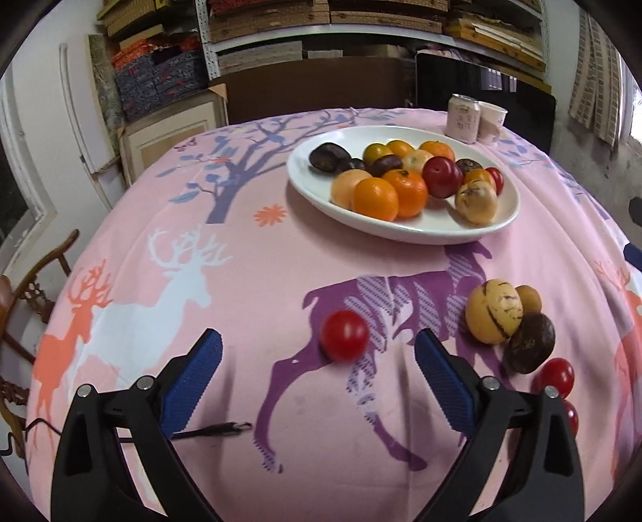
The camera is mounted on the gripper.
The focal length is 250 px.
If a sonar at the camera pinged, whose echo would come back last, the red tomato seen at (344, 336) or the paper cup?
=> the paper cup
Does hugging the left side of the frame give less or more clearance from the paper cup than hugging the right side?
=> more
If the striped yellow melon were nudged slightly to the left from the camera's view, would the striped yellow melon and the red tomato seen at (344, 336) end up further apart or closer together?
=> closer together
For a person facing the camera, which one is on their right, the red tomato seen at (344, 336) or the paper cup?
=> the red tomato
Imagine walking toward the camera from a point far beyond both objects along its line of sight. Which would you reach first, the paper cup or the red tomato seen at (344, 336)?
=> the paper cup
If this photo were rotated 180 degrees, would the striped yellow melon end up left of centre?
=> yes
